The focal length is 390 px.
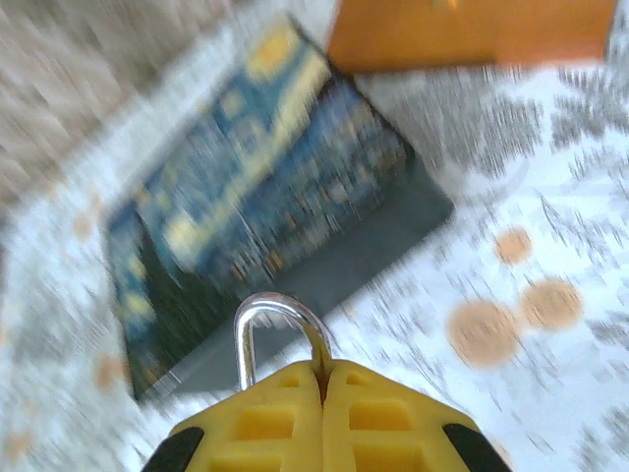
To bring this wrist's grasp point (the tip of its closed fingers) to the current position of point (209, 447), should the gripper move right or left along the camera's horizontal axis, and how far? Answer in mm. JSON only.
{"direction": "left", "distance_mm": 18}

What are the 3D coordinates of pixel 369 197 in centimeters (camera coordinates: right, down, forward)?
(2.6, -2.0, 19.6)

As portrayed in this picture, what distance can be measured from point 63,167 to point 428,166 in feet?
2.17

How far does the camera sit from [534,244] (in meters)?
0.22

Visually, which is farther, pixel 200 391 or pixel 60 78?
pixel 60 78

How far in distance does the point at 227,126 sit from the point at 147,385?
0.19m

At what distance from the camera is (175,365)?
243 mm

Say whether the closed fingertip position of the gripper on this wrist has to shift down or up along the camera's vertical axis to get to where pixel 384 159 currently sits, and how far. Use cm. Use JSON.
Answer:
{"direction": "up", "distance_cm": 7.4}

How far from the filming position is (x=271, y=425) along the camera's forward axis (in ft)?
0.24

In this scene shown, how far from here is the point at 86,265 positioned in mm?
520

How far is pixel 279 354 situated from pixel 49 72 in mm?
516

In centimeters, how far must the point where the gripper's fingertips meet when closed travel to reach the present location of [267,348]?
20.4

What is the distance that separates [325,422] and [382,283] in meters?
0.21

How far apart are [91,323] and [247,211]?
35.4cm

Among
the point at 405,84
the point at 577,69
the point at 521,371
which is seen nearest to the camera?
the point at 521,371

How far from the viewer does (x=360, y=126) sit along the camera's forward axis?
0.689ft

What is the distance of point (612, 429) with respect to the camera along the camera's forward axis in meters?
0.18

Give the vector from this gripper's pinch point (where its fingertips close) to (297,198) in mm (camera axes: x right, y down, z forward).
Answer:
(-13, -57, 128)

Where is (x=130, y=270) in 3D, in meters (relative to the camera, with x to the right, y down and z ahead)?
(-0.147, 0.028, 0.300)

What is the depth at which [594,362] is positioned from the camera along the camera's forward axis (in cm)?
19.4

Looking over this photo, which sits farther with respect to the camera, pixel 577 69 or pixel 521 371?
pixel 577 69

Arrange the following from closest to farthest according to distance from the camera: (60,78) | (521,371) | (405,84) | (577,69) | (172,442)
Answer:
(172,442)
(521,371)
(577,69)
(405,84)
(60,78)

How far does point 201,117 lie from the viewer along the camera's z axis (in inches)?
11.82

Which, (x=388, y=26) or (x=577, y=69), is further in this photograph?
(x=388, y=26)

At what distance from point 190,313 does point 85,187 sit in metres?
0.46

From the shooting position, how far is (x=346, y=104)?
220 mm

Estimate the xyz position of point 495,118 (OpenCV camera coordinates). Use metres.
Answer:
(0.120, -0.079, 0.257)
